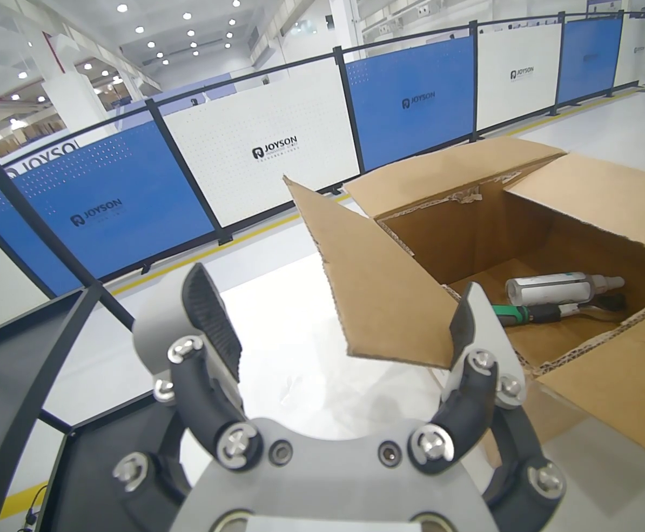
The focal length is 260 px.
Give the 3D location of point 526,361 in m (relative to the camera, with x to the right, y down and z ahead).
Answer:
(0.233, 0.109, 0.273)

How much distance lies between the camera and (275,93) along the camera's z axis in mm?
2079

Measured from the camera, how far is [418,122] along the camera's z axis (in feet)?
8.417

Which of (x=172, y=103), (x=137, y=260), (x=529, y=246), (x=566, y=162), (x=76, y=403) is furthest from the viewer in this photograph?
(x=137, y=260)

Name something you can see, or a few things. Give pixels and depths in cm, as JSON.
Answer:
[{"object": "bottle", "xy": [556, 288], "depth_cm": 29.8}]

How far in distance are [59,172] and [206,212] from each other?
3.389 ft

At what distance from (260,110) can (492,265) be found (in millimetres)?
2254

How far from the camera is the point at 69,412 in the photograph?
4.019 feet

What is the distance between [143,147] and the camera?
1.965 meters

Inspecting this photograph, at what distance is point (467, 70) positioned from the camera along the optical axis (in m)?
2.474

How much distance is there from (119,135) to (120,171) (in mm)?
260

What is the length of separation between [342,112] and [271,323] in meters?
2.374

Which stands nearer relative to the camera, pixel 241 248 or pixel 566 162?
pixel 566 162

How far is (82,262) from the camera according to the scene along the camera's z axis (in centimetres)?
218.0

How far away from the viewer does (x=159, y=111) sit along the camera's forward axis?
1.902m

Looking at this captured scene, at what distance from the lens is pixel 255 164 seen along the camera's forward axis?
226.9 centimetres

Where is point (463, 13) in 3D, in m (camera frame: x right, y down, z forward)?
(2.809, -5.128, 4.763)

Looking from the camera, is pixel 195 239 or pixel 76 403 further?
pixel 195 239
